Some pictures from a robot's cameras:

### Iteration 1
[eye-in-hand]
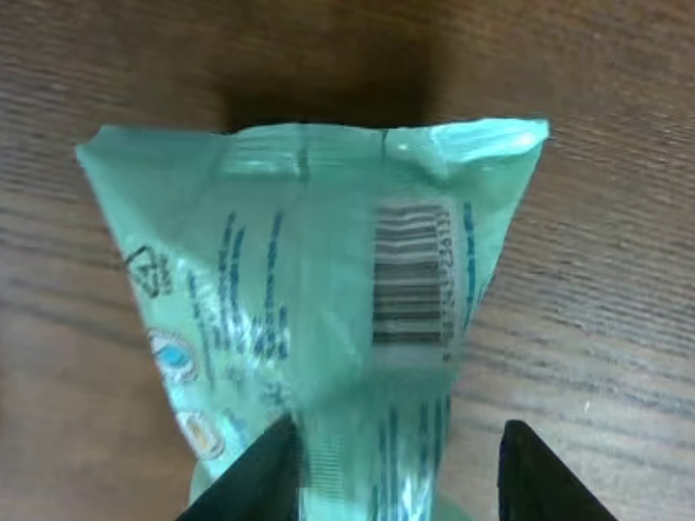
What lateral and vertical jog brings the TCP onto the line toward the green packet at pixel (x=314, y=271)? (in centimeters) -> 1.2 cm to the left / 3.2 cm up
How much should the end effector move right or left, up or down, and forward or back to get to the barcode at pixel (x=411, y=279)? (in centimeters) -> 0.3 cm to the right / 3.1 cm up / 0.5 cm forward

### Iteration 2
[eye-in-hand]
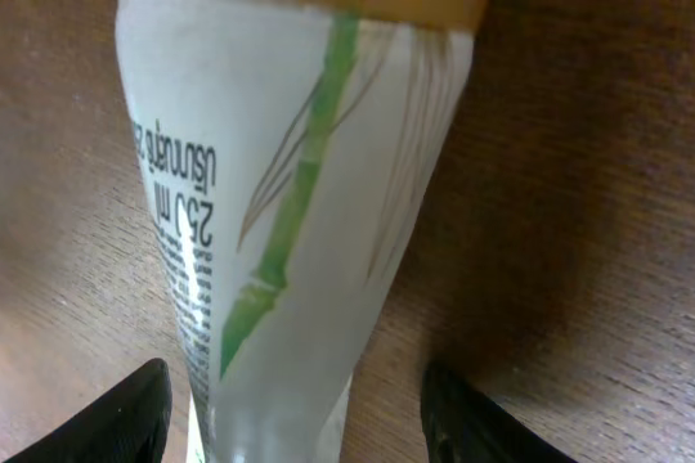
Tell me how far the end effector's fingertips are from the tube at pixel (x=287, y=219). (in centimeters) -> approx. 4.8 cm

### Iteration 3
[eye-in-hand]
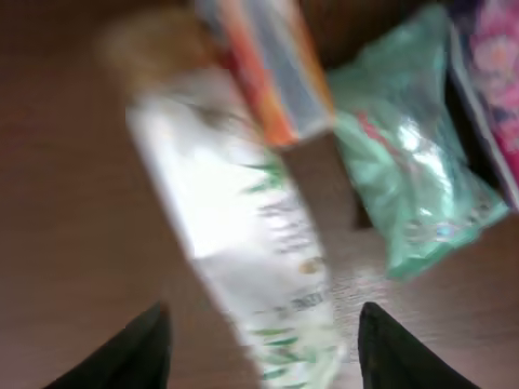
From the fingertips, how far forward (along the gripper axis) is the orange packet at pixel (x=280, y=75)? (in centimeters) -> approx. 7.4 cm
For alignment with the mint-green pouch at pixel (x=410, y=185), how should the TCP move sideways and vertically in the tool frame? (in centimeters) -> 7.4 cm to the right / 0.3 cm up

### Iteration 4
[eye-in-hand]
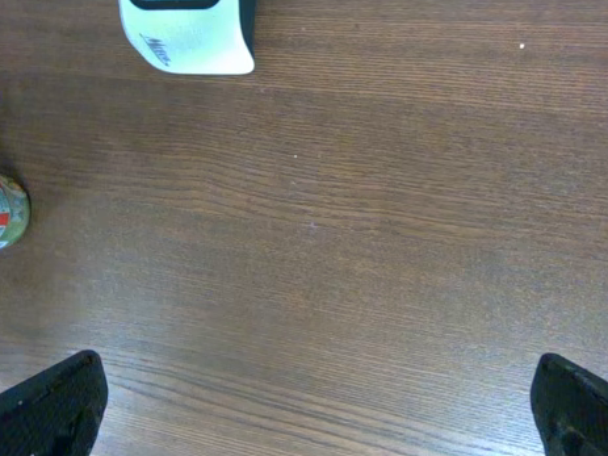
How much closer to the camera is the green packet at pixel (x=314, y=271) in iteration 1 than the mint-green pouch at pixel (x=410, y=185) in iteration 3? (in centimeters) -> 8.7 cm
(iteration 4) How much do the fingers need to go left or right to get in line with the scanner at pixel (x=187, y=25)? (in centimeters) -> 9.1 cm to the left
